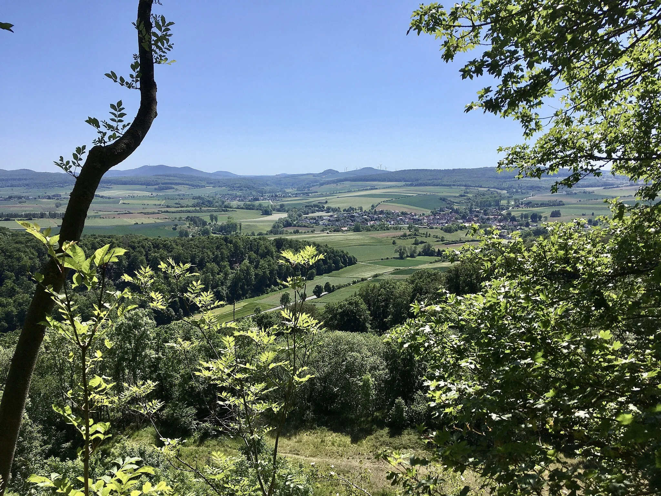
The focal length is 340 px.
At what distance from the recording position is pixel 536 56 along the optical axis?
12.5ft

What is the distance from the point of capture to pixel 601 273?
16.4 ft

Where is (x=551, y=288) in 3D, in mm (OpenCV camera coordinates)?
(3283, 607, 5113)

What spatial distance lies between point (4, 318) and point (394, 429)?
241ft

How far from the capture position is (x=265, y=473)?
497 cm

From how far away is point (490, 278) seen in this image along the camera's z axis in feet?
23.4

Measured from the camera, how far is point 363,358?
3152cm

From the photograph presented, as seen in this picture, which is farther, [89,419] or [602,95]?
[602,95]

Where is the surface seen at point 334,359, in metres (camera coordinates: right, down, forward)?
(0.40, 10.33, 31.78)

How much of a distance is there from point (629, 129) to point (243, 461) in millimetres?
10040

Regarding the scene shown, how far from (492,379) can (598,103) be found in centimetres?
511

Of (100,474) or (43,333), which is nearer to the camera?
(43,333)

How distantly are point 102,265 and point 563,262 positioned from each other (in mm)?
6593

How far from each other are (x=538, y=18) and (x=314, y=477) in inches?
875

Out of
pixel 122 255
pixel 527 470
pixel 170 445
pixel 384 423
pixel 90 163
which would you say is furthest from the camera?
pixel 384 423

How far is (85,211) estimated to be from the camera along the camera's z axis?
293 cm

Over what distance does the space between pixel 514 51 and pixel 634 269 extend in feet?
11.2

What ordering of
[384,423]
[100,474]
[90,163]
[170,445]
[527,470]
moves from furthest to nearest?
[384,423], [100,474], [170,445], [90,163], [527,470]

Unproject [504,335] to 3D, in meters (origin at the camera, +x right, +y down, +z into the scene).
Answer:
(2.07, 1.04, 4.10)

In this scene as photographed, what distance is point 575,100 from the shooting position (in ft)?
20.3

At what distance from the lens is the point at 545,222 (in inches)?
320

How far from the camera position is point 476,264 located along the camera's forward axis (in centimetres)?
690

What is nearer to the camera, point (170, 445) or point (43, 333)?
point (43, 333)
